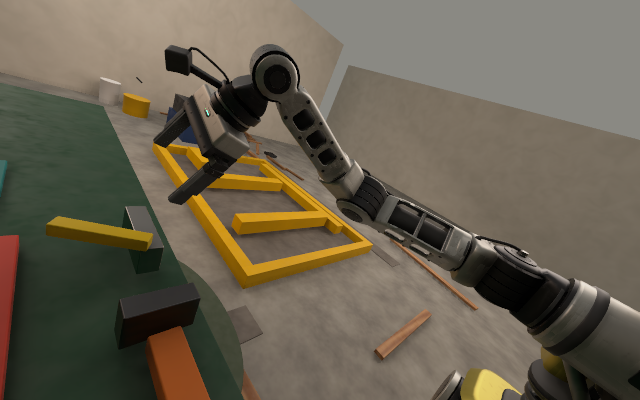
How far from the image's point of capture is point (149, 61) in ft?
14.33

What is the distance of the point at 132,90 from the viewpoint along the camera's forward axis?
14.492 ft

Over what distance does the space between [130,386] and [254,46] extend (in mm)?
6368

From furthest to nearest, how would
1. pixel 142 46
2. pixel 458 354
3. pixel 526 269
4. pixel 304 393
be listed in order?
pixel 142 46, pixel 458 354, pixel 304 393, pixel 526 269

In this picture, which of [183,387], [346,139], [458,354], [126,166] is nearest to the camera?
[183,387]

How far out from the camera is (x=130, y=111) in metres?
3.93

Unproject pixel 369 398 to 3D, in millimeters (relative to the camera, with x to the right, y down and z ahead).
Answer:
(273, 1094, 1345)

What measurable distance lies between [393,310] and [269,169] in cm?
260.6

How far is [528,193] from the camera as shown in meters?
5.67

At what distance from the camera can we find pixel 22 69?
3.51 metres

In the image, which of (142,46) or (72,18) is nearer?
(72,18)

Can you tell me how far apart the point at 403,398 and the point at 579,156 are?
6.54 meters

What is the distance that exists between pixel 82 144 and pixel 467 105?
7.78m

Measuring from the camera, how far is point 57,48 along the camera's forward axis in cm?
362.2

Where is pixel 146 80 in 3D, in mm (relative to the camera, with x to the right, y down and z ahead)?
(-3180, -2190, 4474)

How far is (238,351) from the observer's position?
1.19 meters

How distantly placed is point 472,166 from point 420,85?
2.89 metres

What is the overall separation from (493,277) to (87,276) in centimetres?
65.0

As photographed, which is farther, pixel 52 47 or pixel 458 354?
pixel 52 47

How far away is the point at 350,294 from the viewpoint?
209.3 cm

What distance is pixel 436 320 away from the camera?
2254 millimetres

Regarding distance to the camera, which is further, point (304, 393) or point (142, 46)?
point (142, 46)

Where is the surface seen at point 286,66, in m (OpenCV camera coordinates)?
(-0.041, -0.165, 0.302)
